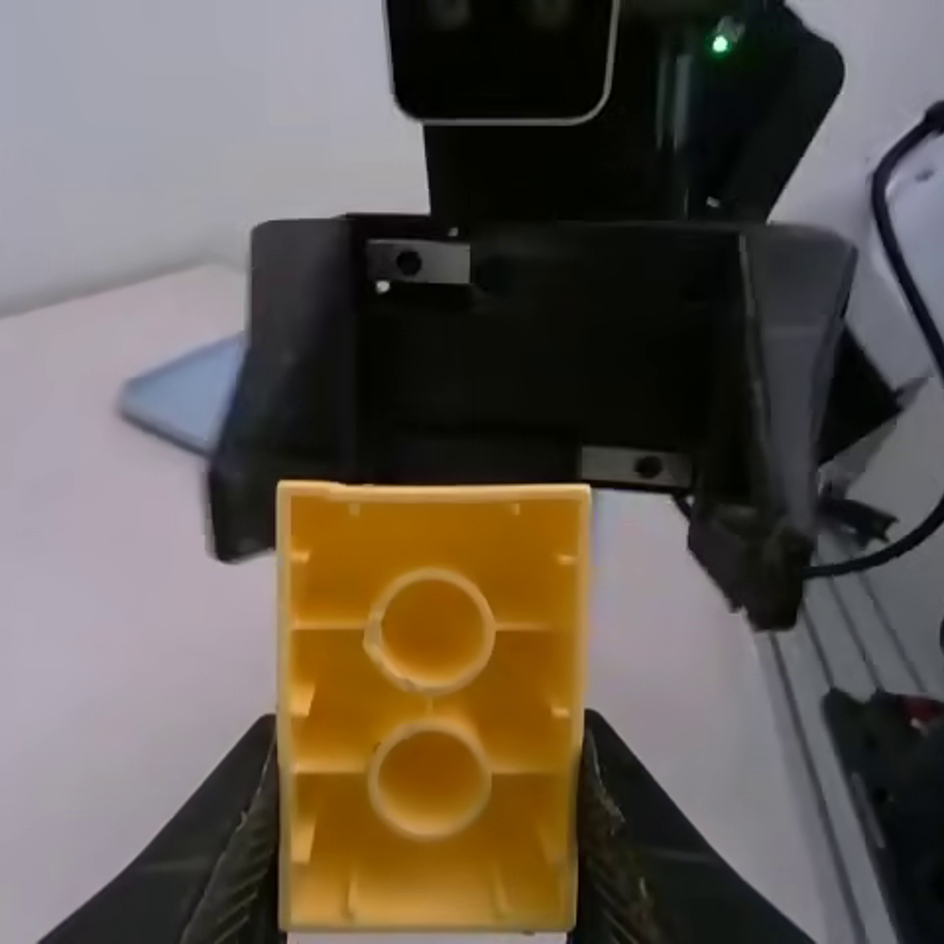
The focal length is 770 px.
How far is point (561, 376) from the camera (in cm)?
16.5
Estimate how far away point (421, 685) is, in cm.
8.2
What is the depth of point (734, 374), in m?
0.144
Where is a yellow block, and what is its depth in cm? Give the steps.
Position in the image: (435, 608)
Endpoints: (280, 705), (583, 708)
Size in pixels = sqrt((583 - 280)^2 + (708 - 705)^2) = 303 px
Actual size ≈ 3.3 cm
Distance = focal length * actual size / size in pixels = 770 * 3.3 / 303 = 8.4 cm
